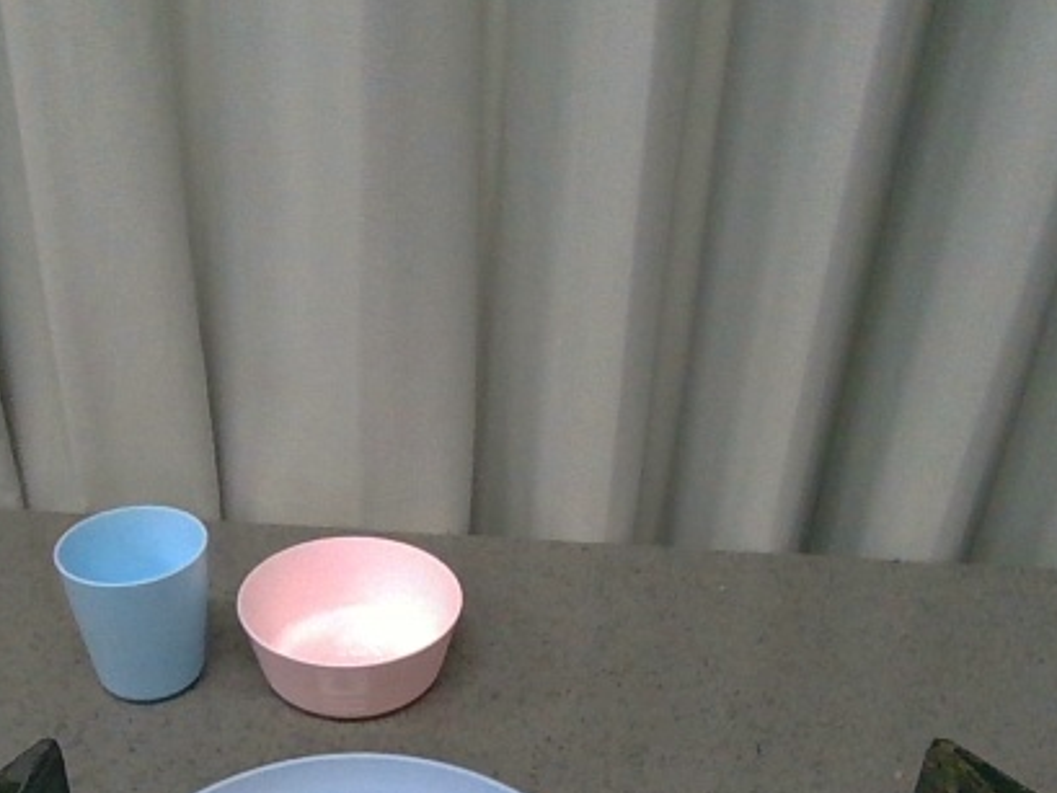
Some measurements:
Where should a text box go to avoid covering the cup, left or right? Answer: right
If the camera had to dodge the cup, which way should it dodge, left or right? Answer: right
